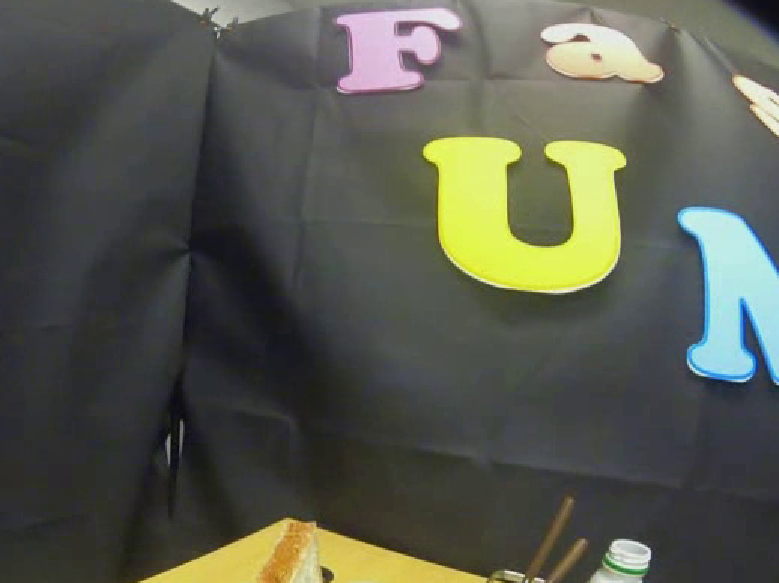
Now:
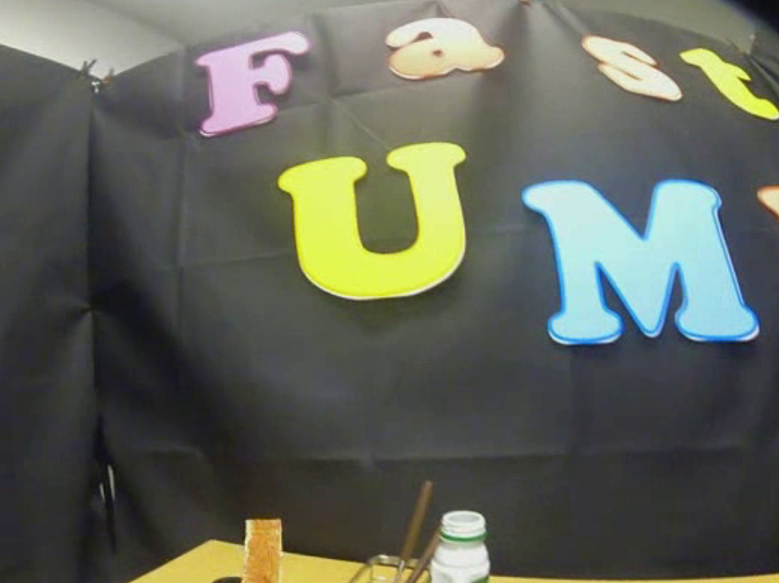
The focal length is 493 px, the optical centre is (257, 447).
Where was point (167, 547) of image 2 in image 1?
[237, 521]
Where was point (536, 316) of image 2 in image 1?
[675, 340]
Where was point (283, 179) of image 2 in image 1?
[429, 149]
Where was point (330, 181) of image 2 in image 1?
[481, 159]
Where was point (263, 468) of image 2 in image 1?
[362, 449]
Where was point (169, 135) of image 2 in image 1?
[300, 87]
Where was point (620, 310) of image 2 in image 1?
[756, 351]
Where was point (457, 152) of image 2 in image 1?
[618, 157]
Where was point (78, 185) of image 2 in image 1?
[194, 124]
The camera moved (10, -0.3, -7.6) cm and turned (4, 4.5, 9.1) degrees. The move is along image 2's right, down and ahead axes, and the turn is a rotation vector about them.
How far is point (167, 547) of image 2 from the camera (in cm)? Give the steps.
Same point in image 1: (237, 521)
Lens distortion: too large to triangulate
Depth by eye ≈ 107.1 cm
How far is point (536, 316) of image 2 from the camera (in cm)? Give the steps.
Same point in image 1: (675, 340)
Lens distortion: too large to triangulate
Depth by eye ≈ 61.5 cm
